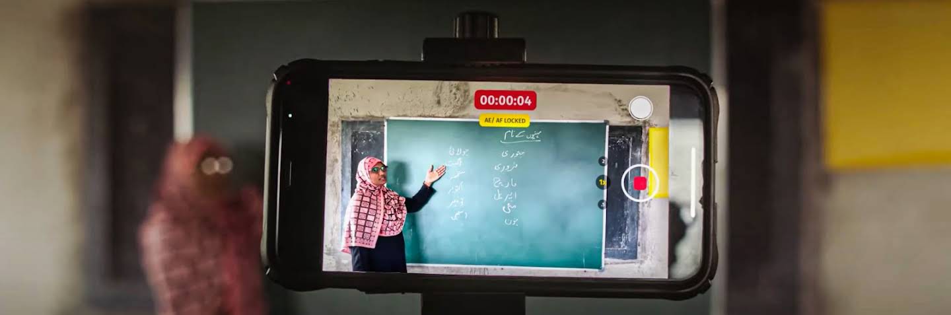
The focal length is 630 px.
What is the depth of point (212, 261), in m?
0.323
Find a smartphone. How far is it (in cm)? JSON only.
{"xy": [490, 177], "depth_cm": 22.7}
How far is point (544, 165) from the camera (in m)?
0.229
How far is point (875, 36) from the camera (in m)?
0.315
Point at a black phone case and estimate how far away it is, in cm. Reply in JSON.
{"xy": [307, 192], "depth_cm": 22.4}
